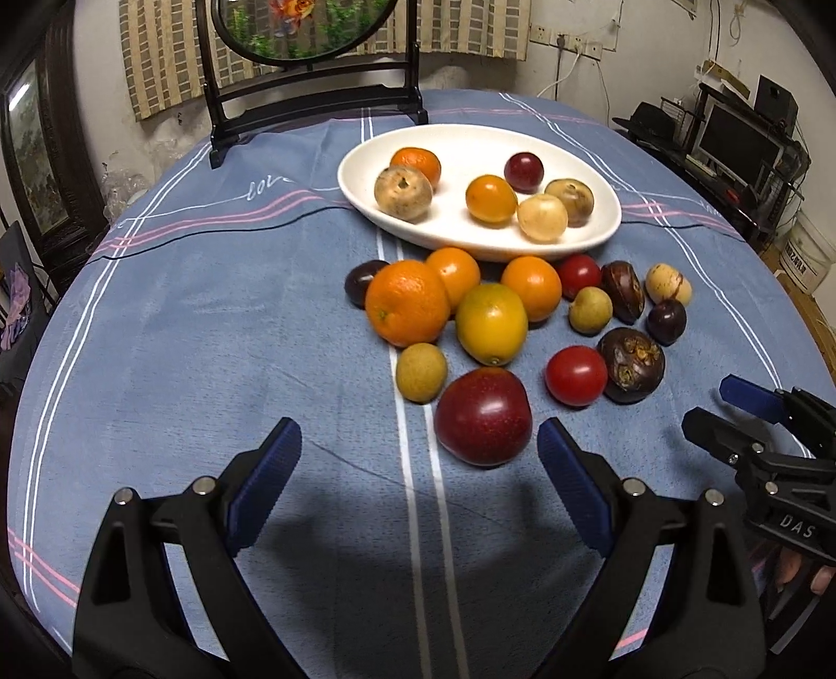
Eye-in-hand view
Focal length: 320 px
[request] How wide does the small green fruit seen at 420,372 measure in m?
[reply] 0.024
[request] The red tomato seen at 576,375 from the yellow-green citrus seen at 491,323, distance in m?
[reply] 0.048
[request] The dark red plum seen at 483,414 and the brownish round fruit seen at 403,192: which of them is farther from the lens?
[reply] brownish round fruit
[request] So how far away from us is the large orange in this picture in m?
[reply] 0.150
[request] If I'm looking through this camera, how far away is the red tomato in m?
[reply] 0.137
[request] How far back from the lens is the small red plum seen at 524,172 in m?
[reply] 0.256
